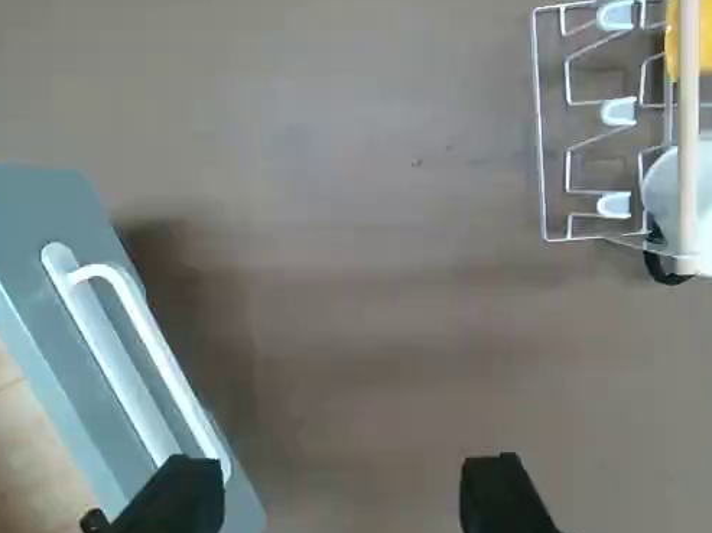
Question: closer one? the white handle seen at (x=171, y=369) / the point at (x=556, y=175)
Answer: The white handle seen at (x=171, y=369) sits closer.

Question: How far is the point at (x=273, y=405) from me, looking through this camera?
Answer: 620 mm from the camera.

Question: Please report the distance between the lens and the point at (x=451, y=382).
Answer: Depth: 608 mm.

